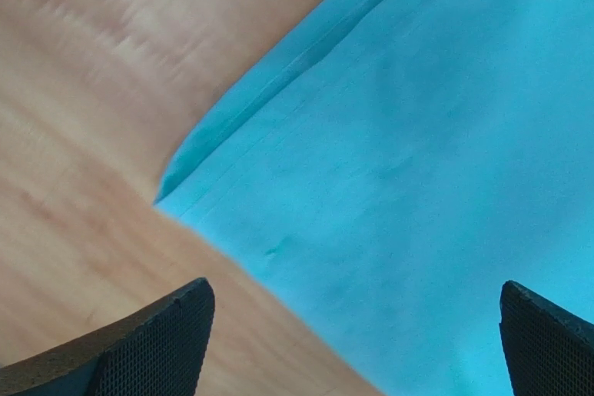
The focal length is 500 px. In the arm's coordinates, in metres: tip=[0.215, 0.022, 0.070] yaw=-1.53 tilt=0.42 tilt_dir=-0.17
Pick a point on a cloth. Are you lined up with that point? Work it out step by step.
Cloth: pixel (537, 116)
Where the gripper would land: (341, 199)
Offset right in the image ≈ 0.079 m
Offset up in the image ≈ 0.035 m
Image right, in the arm's axes = (cos(yaw), sin(yaw)) = (cos(-1.53), sin(-1.53)) = (0.041, -0.999)
Image up, in the arm's axes = (-sin(yaw), cos(yaw)) = (0.999, 0.041)
Move = offset right × image right + offset up × image up = 0.079 × (0.041, -0.999) + 0.035 × (0.999, 0.041) = (0.038, -0.077) m
New position = tip + move = (0.215, 0.022) + (0.038, -0.077) = (0.253, -0.055) m
Distance to move = √(0.038² + (-0.077)²) = 0.086 m
Lined up (within 0.02 m)? 0.086 ≥ 0.02, so no
